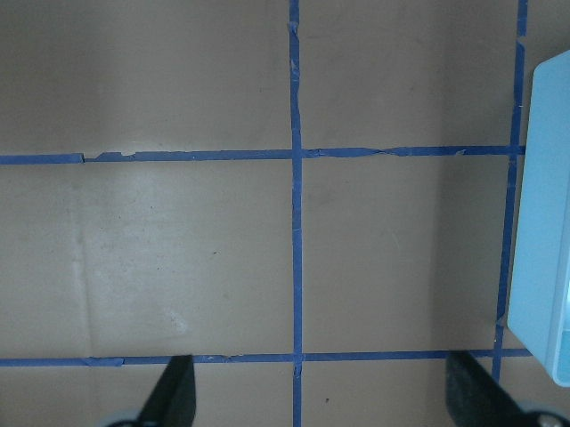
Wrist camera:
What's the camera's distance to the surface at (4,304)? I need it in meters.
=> I'd estimate 0.477 m.
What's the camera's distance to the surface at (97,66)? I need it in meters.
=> I'd estimate 0.430 m.
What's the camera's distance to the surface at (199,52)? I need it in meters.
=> I'd estimate 0.429 m.
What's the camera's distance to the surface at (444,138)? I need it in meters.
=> I'd estimate 0.447 m.
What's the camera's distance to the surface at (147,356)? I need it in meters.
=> I'd estimate 0.490 m.
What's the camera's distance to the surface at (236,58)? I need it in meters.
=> I'd estimate 0.430 m.
